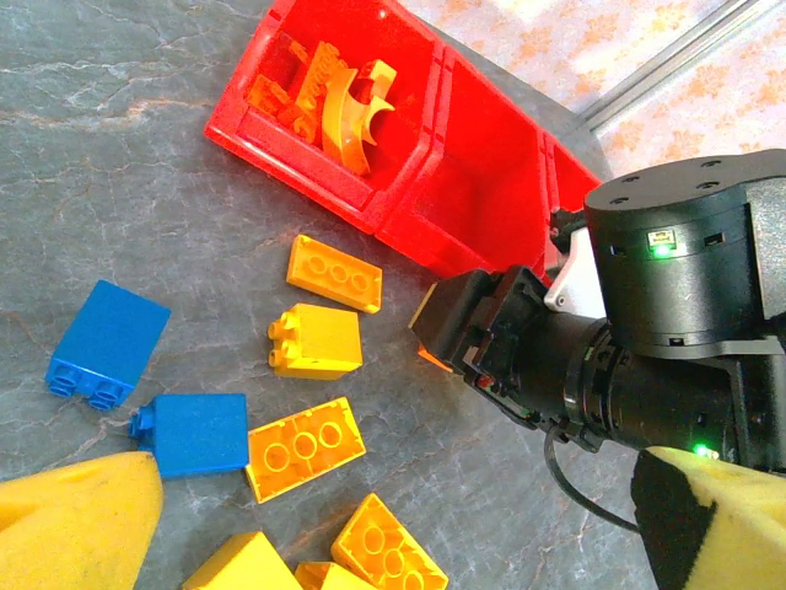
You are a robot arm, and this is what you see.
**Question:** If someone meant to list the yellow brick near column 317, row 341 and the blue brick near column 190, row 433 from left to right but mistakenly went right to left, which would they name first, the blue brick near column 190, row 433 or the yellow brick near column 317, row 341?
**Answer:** the yellow brick

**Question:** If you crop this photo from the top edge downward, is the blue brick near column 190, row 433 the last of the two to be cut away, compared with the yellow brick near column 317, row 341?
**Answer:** yes

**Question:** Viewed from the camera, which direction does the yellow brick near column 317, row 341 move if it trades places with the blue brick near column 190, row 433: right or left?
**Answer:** left

